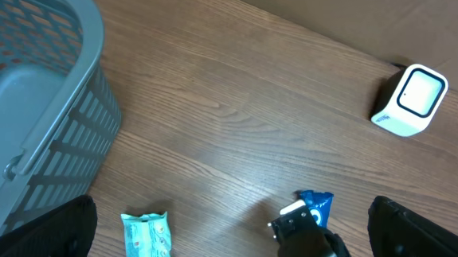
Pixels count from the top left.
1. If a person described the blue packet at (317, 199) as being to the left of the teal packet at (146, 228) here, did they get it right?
no
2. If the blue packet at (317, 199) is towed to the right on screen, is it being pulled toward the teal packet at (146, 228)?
no
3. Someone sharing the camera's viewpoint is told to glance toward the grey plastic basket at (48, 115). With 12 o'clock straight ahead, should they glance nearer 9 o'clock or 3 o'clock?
9 o'clock
